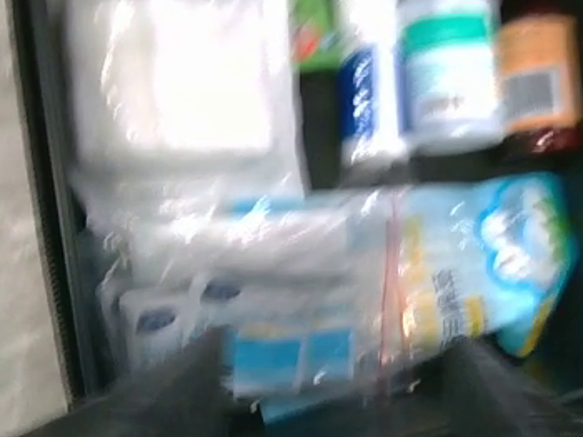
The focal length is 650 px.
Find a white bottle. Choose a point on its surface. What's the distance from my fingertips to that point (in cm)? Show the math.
Where the fingertips would meet: at (338, 345), depth ≈ 14.9 cm
White bottle: at (450, 5), depth ≈ 28.0 cm
Forward = object depth − fingertip depth = 28.0 − 14.9 = 13.1 cm
Right of the fingertips ≈ 4.3 cm
Down from the fingertips ≈ -13.0 cm
Straight-line distance = √(forward² + right² + down²) = √(13.1² + 4.3² + (-13.0)²) = 18.9 cm
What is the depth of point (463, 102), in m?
0.280
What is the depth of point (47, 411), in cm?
25.9
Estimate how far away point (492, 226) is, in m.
0.315
